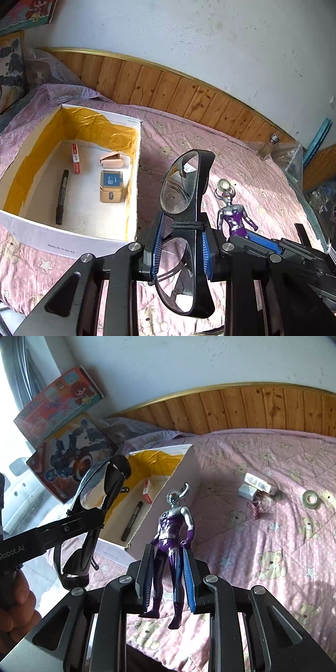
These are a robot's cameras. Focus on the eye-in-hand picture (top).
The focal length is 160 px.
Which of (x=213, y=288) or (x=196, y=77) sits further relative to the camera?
(x=196, y=77)

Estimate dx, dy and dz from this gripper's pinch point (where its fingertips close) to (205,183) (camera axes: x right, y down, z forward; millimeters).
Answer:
(21, -28, 2)

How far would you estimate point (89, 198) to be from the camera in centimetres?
31.0

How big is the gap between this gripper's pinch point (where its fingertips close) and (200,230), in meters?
0.034

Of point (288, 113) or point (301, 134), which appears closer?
point (288, 113)

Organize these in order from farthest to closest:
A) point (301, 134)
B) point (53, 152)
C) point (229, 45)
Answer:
1. point (301, 134)
2. point (229, 45)
3. point (53, 152)

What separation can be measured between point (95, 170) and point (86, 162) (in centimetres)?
3.6

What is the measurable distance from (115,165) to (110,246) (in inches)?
10.14

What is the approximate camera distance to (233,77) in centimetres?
63.0

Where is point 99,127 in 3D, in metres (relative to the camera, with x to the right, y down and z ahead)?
(-0.183, -0.107, 0.381)

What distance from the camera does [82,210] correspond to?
0.284m

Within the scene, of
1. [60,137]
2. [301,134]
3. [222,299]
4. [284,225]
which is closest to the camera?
[222,299]

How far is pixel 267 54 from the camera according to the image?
20.66 inches

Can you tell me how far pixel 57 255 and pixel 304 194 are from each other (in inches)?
81.57

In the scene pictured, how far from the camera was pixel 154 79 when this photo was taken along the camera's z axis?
63.4cm

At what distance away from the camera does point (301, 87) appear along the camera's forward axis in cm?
61.4

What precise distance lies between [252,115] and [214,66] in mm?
358

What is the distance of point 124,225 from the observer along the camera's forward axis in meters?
0.297

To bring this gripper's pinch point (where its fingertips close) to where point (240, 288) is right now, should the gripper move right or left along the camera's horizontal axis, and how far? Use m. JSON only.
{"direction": "right", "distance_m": 0.018}

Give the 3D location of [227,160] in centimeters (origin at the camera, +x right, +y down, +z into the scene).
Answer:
(25.6, -3.2, 65.5)

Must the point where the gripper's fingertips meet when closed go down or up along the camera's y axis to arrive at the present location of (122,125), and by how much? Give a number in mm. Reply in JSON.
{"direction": "up", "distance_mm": 149}

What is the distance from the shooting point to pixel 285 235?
42.9 cm

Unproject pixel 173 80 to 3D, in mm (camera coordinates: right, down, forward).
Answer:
(17, -396, 642)

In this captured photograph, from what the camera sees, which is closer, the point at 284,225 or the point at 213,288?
the point at 213,288

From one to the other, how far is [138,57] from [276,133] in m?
0.913

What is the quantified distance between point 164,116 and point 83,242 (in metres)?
0.685

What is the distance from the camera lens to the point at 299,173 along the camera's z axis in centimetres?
89.1
